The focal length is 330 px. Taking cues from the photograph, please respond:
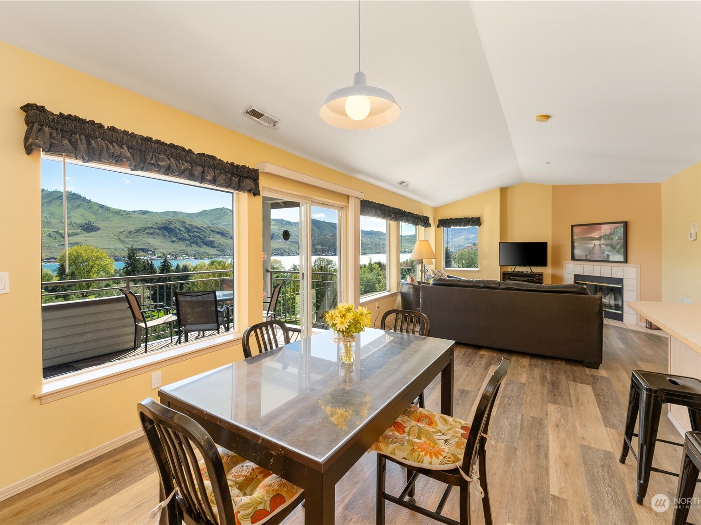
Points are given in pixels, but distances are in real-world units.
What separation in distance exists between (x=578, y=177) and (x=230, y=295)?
6190mm

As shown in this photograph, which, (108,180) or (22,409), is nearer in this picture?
(22,409)

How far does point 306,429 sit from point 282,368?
55 cm

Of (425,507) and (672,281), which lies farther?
(672,281)

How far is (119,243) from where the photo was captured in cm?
244

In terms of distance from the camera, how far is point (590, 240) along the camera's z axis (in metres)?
6.30

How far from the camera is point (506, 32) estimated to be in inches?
88.2

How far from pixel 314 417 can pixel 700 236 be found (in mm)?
5639

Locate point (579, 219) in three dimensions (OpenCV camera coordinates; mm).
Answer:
(4456, -830, 6455)

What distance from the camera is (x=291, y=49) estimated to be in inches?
81.7

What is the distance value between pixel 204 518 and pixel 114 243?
82.7 inches

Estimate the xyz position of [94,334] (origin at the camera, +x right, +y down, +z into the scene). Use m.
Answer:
(-2.37, 0.67, 3.03)

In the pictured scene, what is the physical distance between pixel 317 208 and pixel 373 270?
1.84 m

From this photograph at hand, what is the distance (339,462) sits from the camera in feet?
3.21

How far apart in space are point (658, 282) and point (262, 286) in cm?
640

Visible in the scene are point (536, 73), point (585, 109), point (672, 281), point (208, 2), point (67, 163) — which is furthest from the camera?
point (672, 281)

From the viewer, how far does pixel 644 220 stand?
573 cm

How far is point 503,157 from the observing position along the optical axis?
5.09m

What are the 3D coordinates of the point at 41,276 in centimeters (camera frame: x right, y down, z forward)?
(-175, 8, 185)

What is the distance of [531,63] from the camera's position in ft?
8.37

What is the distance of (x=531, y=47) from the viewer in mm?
2349

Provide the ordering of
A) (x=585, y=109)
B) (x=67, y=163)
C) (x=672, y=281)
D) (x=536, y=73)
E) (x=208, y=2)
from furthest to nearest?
(x=672, y=281)
(x=585, y=109)
(x=536, y=73)
(x=67, y=163)
(x=208, y=2)

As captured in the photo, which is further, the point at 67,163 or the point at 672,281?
the point at 672,281
